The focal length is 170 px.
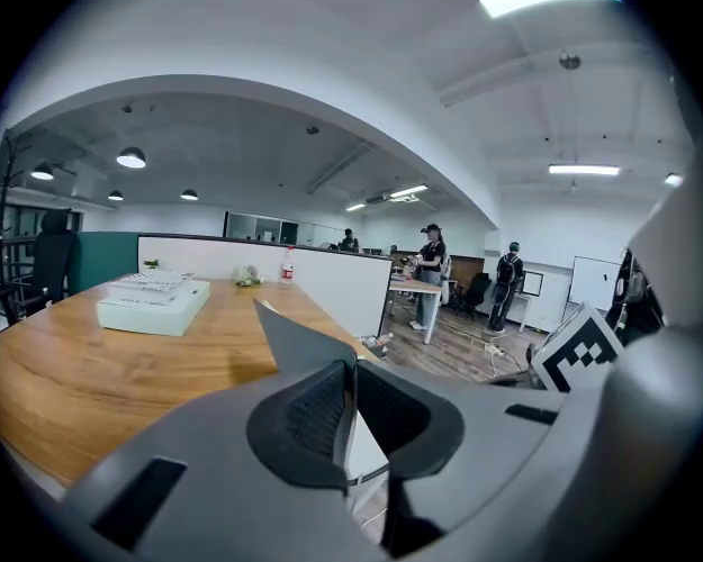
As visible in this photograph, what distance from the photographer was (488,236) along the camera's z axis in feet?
11.15

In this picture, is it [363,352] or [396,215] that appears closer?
[363,352]

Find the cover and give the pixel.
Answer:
[299, 337]

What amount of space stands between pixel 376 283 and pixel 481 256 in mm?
3826

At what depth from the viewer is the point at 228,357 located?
0.26 metres

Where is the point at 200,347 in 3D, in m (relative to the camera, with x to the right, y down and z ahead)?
(-0.303, 0.137, 0.261)

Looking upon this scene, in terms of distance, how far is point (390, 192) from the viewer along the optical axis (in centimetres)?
445.7

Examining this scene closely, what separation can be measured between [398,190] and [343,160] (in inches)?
65.49

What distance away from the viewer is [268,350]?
32.3 centimetres

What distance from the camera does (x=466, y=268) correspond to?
3.93m

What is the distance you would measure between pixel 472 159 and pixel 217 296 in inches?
150.45

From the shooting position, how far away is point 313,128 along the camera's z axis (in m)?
2.04

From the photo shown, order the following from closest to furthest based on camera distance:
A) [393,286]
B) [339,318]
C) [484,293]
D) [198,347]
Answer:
[198,347] < [339,318] < [393,286] < [484,293]

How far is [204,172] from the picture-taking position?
357.5 centimetres

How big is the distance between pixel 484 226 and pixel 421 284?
10.527ft

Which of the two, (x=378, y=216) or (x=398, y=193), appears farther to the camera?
(x=378, y=216)

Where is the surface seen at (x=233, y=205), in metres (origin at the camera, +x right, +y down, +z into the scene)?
(-3.639, -2.351, 4.336)

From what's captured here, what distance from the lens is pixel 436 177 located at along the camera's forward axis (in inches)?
72.09
